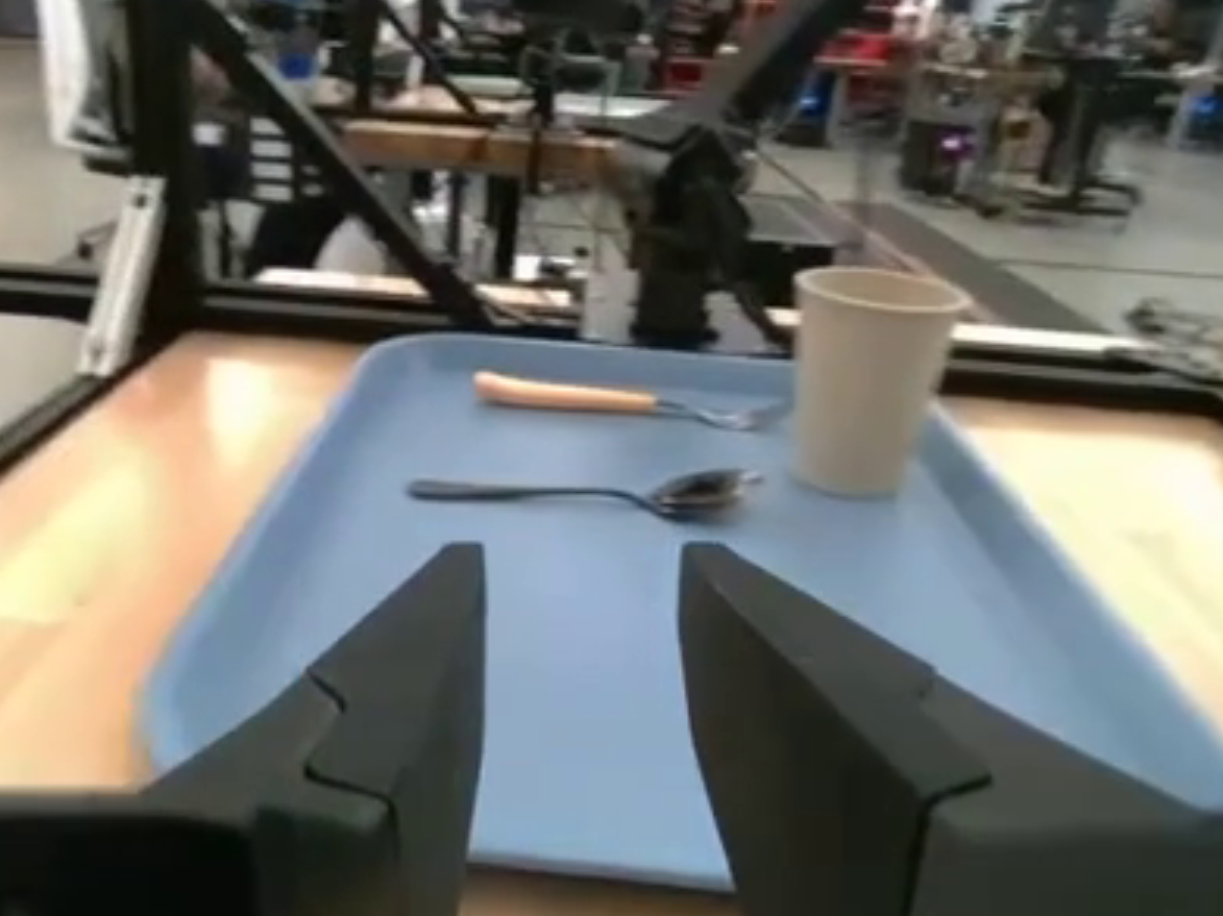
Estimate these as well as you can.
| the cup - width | 66 mm |
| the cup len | 115 mm |
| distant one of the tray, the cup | the cup |
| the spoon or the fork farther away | the fork |
